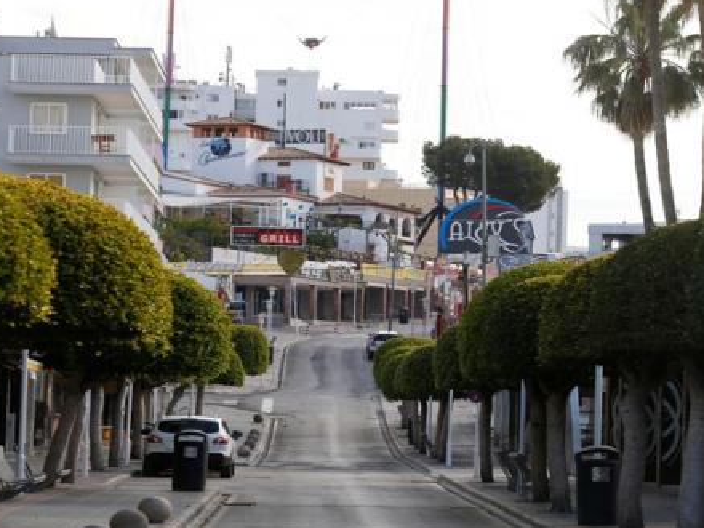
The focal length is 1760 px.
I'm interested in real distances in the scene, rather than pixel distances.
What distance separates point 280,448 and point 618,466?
4274 centimetres

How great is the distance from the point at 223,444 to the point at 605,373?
49.2ft

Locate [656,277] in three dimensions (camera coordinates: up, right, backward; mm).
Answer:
(-179, 4014, -23267)

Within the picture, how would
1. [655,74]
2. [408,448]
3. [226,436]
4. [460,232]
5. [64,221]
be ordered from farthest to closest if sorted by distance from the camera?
[408,448] > [460,232] > [226,436] > [655,74] > [64,221]

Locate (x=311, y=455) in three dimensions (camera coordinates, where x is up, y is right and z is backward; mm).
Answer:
(-7496, -1600, -69068)

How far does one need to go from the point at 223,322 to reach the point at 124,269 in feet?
78.3

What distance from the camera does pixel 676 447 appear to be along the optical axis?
4151 cm

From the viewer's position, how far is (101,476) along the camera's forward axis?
154 feet

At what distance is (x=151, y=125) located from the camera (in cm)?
6988

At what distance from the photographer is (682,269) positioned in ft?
74.8

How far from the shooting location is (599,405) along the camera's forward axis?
3432 cm

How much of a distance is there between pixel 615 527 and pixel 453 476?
82.3 ft

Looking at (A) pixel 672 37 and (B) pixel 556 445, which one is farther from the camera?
(A) pixel 672 37

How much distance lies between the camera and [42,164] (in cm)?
6087

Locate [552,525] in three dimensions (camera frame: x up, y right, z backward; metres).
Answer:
(-4.53, 3.48, -30.55)

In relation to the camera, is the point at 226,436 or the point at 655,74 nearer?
the point at 655,74

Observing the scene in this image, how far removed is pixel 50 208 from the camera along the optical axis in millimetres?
28684

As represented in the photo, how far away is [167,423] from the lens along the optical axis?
48.4m

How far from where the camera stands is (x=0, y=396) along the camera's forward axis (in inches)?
2218

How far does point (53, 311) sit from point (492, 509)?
1288cm

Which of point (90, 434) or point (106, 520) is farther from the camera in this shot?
point (90, 434)

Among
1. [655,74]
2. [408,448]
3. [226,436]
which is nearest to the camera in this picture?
[655,74]

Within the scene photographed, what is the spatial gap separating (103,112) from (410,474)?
58.8 ft
